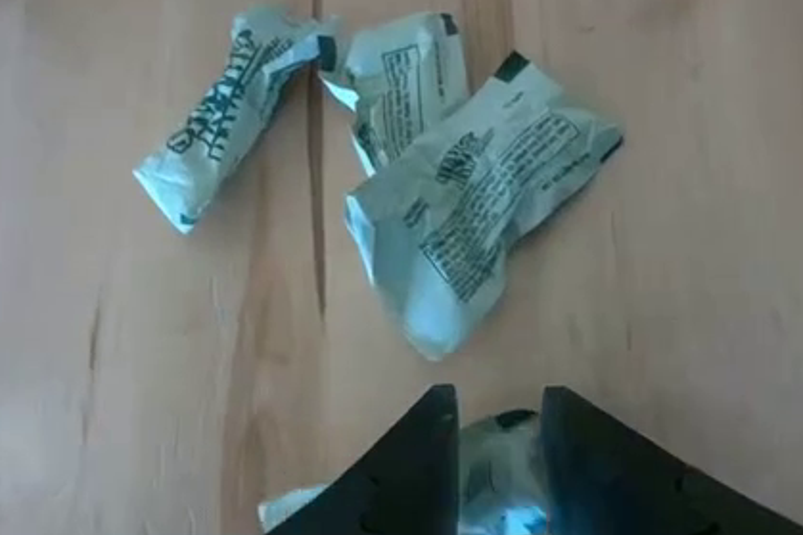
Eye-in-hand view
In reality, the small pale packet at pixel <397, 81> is 2.5 centimeters wide.
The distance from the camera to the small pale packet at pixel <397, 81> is 12.6 centimeters.
